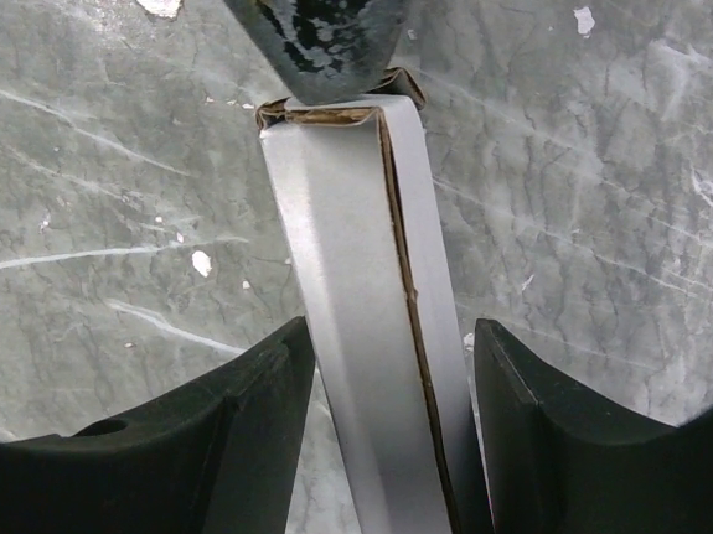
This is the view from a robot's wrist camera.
(1) For pixel 45,82 and pixel 678,400, which is farther from the camera?
Solution: Pixel 678,400.
(2) Judging from the image, how far is pixel 620,16 from pixel 537,41? No need to be exact.
Solution: About 28 mm.
(3) Estimate the distance between the camera and pixel 708,389. No need to be exact.
Solution: About 202 mm.
(4) How far is pixel 469,262 from where the picture was taken? No need to be exact.
Solution: About 182 mm.
(5) camera to pixel 537,41 distance pls
No need to be exact.
Solution: About 160 mm.
